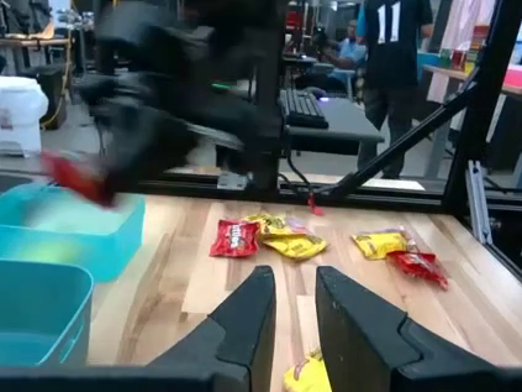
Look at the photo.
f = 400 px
If the yellow packet at (378, 244) and the red candy packet at (236, 239) got mixed up and traded places, where would the red candy packet at (236, 239) sit relative to the yellow packet at (378, 244) afterward, right or left?
a: left
b: right
=> b
If the robot pushed the yellow packet at (378, 244) sideways toward the red candy packet at (236, 239), would it push to the left or right, as seen by the camera?
a: right
b: left
=> b
